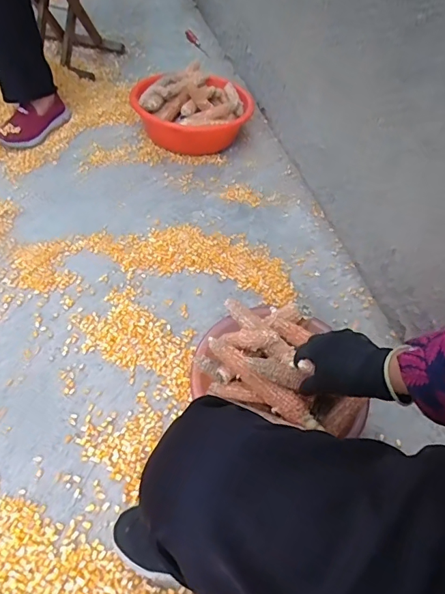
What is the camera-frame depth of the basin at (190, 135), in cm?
134.2
